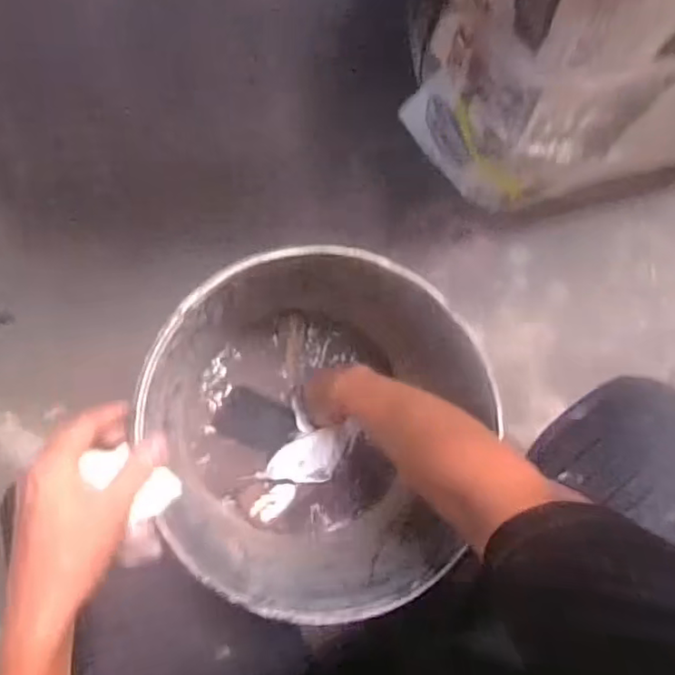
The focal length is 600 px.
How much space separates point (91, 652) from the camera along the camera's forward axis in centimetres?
49.3

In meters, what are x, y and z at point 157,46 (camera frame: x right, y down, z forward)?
(-0.254, -0.410, 0.850)

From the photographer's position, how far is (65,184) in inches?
33.87

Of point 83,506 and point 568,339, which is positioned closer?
point 83,506

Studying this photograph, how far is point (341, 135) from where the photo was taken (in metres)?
0.913

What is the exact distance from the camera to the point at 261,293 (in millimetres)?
705

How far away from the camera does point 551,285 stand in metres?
0.901

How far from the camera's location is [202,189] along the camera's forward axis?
910mm

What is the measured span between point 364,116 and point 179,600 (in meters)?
0.701

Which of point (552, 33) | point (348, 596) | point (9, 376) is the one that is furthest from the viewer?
point (9, 376)

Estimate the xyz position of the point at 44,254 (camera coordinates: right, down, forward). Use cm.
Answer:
(-41.1, -11.6, 84.6)

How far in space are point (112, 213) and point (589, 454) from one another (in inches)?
27.61

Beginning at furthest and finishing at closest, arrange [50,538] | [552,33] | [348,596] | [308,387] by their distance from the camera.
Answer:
[308,387], [348,596], [552,33], [50,538]

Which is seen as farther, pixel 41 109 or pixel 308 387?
pixel 41 109

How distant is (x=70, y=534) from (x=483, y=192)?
0.575 meters

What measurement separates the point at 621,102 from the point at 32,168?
0.759 m

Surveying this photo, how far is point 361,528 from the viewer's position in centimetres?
70.6

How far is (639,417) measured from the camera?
53.5 centimetres

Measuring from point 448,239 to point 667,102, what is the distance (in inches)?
14.51

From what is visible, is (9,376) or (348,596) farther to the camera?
(9,376)

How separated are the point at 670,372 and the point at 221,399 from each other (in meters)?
0.676

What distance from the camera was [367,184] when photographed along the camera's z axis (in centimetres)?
92.0

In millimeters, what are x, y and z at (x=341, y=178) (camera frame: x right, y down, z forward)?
(6, -244, 924)
